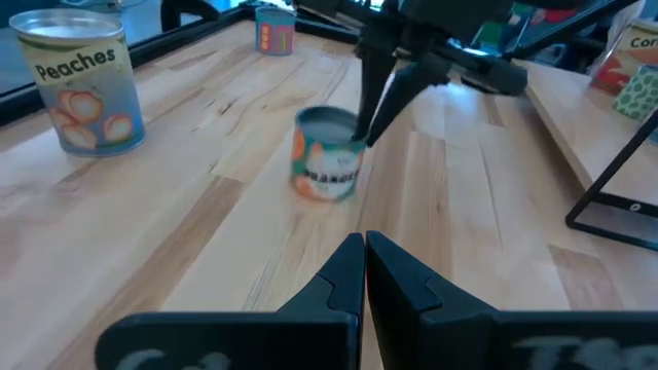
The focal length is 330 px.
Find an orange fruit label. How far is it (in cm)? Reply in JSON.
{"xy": [329, 154], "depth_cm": 25.8}
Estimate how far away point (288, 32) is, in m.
0.53
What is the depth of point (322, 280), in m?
0.07
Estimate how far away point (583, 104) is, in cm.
46.7
